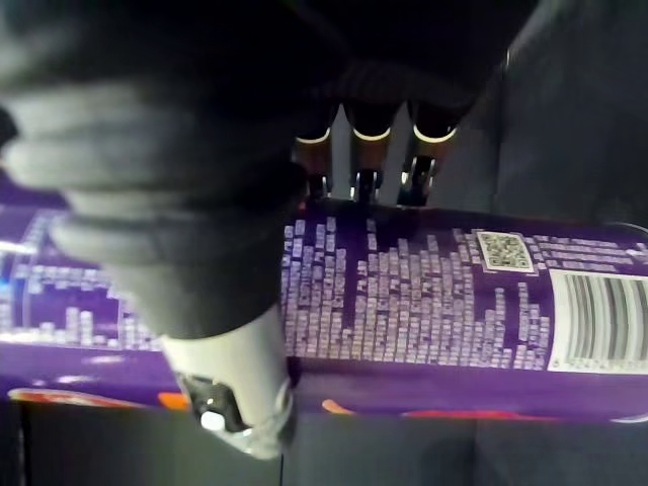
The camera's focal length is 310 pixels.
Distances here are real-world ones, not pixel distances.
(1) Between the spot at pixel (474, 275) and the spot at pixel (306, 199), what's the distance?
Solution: 60 mm
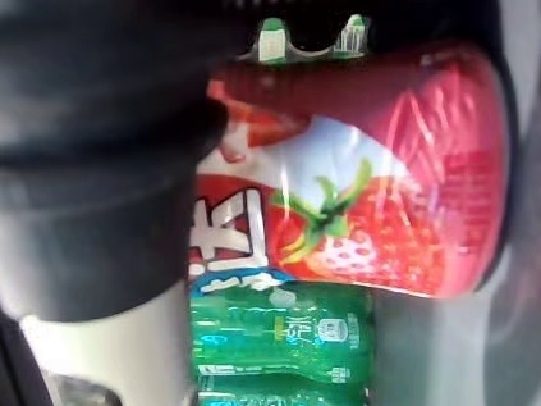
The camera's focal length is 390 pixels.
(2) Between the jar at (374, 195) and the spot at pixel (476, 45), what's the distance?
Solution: 41 mm
